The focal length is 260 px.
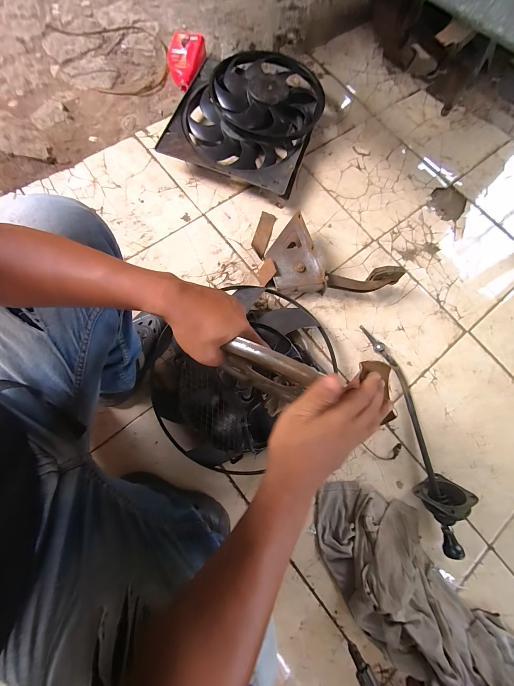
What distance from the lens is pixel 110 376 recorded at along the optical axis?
533 mm

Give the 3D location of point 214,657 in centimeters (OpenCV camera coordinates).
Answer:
(-3.2, 23.3, 19.1)

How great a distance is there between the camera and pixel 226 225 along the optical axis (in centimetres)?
81.5

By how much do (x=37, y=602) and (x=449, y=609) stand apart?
79.3 centimetres

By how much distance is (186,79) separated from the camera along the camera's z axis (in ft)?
2.777

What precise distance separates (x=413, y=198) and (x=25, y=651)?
1267 millimetres

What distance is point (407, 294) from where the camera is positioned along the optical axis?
794 millimetres

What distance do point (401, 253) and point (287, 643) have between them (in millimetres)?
1068

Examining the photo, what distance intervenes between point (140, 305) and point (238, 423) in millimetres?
372

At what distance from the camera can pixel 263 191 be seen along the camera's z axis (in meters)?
0.779

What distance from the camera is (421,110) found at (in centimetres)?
95.6

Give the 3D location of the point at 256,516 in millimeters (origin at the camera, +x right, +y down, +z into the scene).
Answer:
(-1, 161, 238)

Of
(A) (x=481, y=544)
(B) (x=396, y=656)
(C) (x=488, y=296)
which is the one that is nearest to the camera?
(B) (x=396, y=656)

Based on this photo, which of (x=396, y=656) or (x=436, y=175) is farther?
(x=436, y=175)

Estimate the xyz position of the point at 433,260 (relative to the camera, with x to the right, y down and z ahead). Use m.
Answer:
(0.569, -0.266, 0.827)

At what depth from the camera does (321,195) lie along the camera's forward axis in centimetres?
86.7

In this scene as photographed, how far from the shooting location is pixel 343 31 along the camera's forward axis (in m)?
0.995

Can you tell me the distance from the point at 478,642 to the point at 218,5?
82.94 inches

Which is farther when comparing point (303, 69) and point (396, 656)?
point (303, 69)

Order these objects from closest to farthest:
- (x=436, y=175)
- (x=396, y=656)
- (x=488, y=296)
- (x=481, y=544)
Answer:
1. (x=396, y=656)
2. (x=481, y=544)
3. (x=488, y=296)
4. (x=436, y=175)

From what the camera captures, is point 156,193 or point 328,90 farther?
point 328,90

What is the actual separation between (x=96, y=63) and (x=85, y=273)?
45.05 inches

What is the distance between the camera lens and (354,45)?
97.9 centimetres
